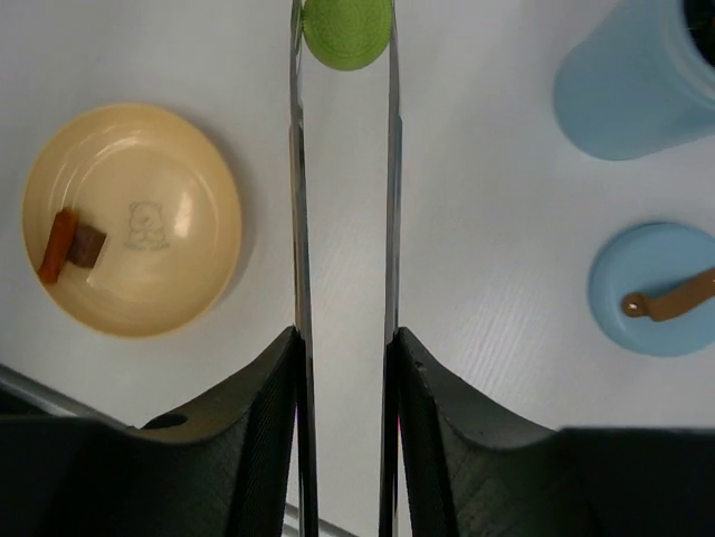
Question: What's the range from the camera to the yellow plate in inches? Leave out the unit.
Answer: 15.2

Question: Judging by the image, how wide do you think the yellow plate is in inches? Leave out the unit.
Answer: 7.6

Question: How far off is the blue lid from whoever took this picture in inches? Leave out the unit.
Answer: 13.4

